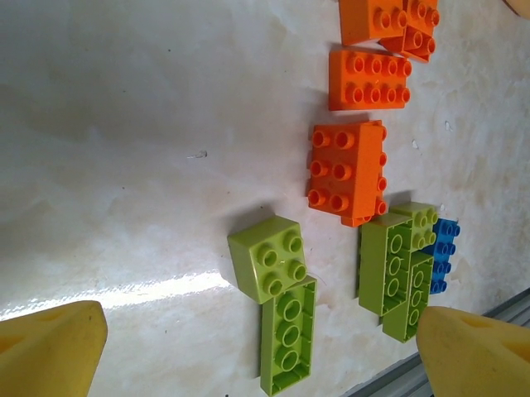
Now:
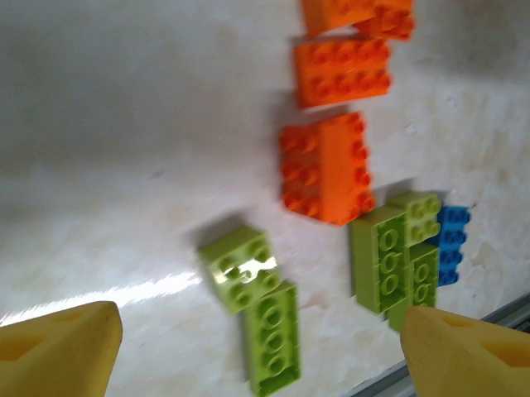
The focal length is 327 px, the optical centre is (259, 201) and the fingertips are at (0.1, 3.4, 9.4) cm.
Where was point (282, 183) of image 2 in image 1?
[309, 179]
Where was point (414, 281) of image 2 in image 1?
[412, 286]
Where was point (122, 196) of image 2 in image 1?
[169, 173]
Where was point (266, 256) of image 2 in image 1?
[297, 247]
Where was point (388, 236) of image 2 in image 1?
[396, 240]
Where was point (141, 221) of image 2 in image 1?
[182, 200]
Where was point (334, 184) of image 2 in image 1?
[363, 183]
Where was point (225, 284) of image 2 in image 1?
[259, 270]
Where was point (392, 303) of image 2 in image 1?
[392, 306]
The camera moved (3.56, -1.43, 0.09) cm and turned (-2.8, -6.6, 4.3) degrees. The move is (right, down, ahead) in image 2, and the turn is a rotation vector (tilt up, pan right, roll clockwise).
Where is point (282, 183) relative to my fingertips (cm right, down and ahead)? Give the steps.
Match in image 1: (309, 179)
Lens distortion: small
With the camera's turn undone = (309, 179) rotated by (2.8, 6.6, -4.3) degrees = (346, 157)
Parallax in x = 346 - 282 = 64 px
Pixels from centre = 346 - 259 = 87 px
Depth = (focal length * move right - pixels from centre * move ahead) / parallax = (327 * 3.56 - 87 * 0.09) / 64 = (1164.12 - 7.83) / 64 = 1156.29 / 64 = 18.1 cm
Right of the camera = (x - centre x) * depth / focal length = (282 - 259) * 18.1 / 327 = 1.3 cm
Down from the camera = (y - centre y) * depth / focal length = (183 - 201) * 18.1 / 327 = -1.0 cm
From the fingertips = (right, down, depth) - fingertips = (1.3, -1.0, 18.1) - (0.1, 3.4, 9.4) = (1.2, -4.4, 8.7) cm
Would closing now pinch that exact spot? no
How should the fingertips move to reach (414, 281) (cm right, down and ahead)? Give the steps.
Match in image 1: (412, 286)
Lens distortion: small
With the camera's turn undone = (412, 286) rotated by (2.8, 6.6, -4.3) degrees = (465, 260)
Parallax in x = 465 - 414 = 51 px
Pixels from centre = 465 - 259 = 206 px
Depth = (focal length * move right - pixels from centre * move ahead) / parallax = (327 * 3.56 - 206 * 0.09) / 51 = (1164.12 - 18.54) / 51 = 1145.58 / 51 = 22.5 cm
Right of the camera = (x - centre x) * depth / focal length = (414 - 259) * 22.5 / 327 = 10.7 cm
Down from the camera = (y - centre y) * depth / focal length = (281 - 201) * 22.5 / 327 = 5.5 cm
From the fingertips = (right, down, depth) - fingertips = (10.7, 5.5, 22.5) - (0.1, 3.4, 9.4) = (10.6, 2.1, 13.1) cm
Would closing now pinch that exact spot? no
